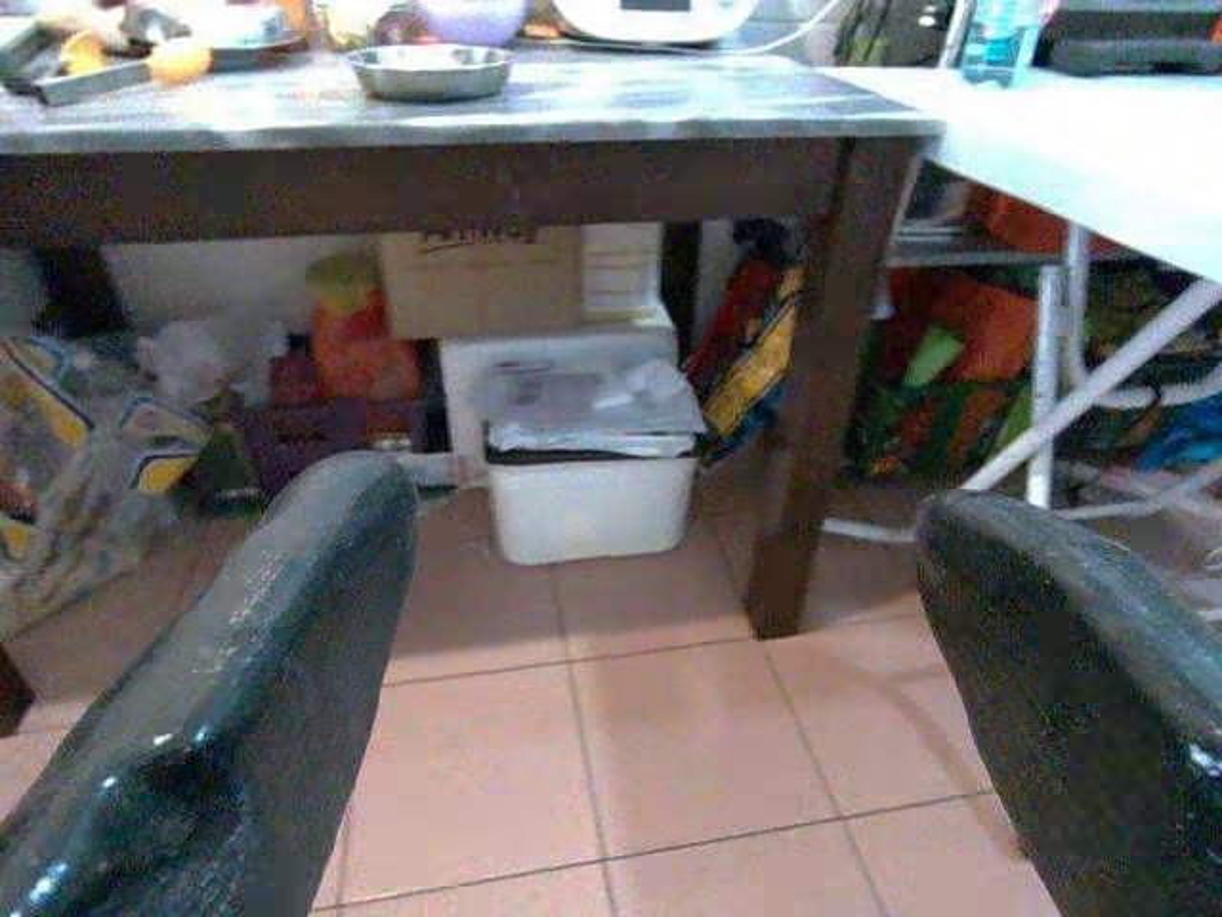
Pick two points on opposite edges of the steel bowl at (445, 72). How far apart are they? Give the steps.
Actual size ≈ 13.2 cm
Edges: (356, 72), (508, 72)
Size in the image = 508 - 356 = 152 px
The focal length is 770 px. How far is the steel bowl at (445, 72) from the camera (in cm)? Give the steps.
Distance from the camera = focal length * actual size / size in the image = 770 * 13.2 / 152 = 66.9 cm
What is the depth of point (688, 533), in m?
1.293
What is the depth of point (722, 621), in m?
1.136
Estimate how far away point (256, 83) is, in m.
0.744
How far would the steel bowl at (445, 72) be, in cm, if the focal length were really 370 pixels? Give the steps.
Distance from the camera = focal length * actual size / size in the image = 370 * 13.2 / 152 = 32.1 cm
